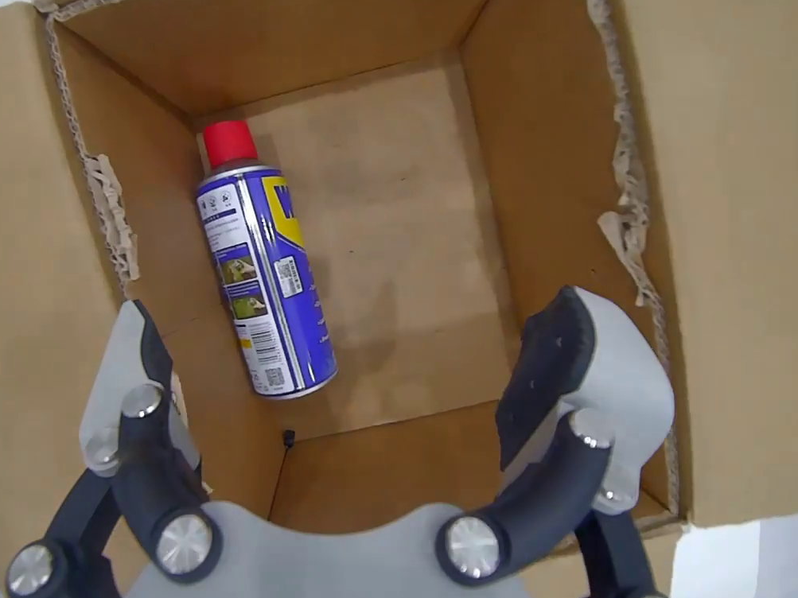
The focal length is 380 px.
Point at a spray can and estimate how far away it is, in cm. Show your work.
Pixel: (266, 276)
Edge pixels: (221, 120), (298, 397)
Span in pixels = √((298 - 221)² + (397 - 120)²) = 288 px
Physical span ≈ 19.2 cm
Depth = focal length × physical span / span in pixels = 380 × 19.2 / 288 = 25.3 cm
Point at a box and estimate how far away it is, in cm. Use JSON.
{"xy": [343, 13], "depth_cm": 20.3}
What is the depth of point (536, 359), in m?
0.09
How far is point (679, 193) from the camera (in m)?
0.14
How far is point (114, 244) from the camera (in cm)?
16.6
